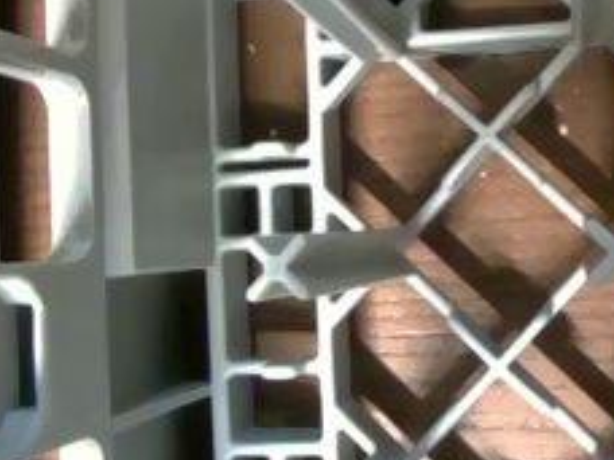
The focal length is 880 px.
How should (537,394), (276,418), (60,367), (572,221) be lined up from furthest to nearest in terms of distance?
(276,418), (572,221), (537,394), (60,367)

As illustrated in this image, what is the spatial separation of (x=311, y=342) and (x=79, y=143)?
0.084m

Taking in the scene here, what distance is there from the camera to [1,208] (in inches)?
10.45

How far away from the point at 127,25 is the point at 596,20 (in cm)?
10.1

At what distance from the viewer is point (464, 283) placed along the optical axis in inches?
8.84

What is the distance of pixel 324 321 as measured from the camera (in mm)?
215

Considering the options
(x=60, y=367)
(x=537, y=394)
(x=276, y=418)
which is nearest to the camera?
(x=60, y=367)

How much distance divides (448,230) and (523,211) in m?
0.020

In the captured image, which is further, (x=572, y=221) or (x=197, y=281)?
(x=197, y=281)

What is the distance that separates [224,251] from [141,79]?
0.049m

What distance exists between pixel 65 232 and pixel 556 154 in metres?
0.115

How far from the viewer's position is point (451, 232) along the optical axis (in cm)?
22.5

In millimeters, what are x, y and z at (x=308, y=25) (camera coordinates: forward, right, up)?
(218, 1, 50)

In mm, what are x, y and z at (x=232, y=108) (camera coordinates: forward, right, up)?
(237, -18, 32)

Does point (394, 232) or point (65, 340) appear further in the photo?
point (394, 232)

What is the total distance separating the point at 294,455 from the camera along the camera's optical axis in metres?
0.220

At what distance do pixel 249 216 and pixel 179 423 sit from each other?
0.055 metres

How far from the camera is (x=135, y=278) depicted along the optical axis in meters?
0.206

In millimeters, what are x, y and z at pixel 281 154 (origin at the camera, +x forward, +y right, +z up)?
(219, -5, 19)

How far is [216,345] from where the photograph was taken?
225mm

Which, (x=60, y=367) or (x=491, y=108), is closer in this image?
(x=60, y=367)

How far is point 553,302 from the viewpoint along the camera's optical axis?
19.8 cm

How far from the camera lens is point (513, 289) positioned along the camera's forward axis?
0.723ft
